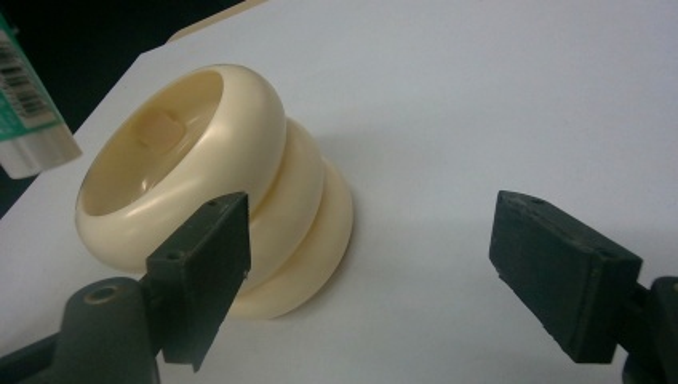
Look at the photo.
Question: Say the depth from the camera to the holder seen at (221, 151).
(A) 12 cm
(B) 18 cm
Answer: (A) 12 cm

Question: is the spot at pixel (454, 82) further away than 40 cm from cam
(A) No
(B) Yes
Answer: (A) No

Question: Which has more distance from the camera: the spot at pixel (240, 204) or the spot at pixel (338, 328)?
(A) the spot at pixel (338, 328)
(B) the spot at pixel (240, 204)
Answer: (A) the spot at pixel (338, 328)

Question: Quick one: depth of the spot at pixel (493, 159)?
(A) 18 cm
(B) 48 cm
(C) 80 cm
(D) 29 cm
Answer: (A) 18 cm

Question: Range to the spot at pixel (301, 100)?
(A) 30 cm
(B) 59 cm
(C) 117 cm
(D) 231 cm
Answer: (A) 30 cm

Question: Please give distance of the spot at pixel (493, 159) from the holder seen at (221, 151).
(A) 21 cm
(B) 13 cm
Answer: (B) 13 cm

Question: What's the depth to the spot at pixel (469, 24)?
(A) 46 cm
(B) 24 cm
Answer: (B) 24 cm

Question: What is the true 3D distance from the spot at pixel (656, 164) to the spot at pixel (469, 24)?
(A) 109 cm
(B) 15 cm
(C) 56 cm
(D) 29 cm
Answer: (B) 15 cm

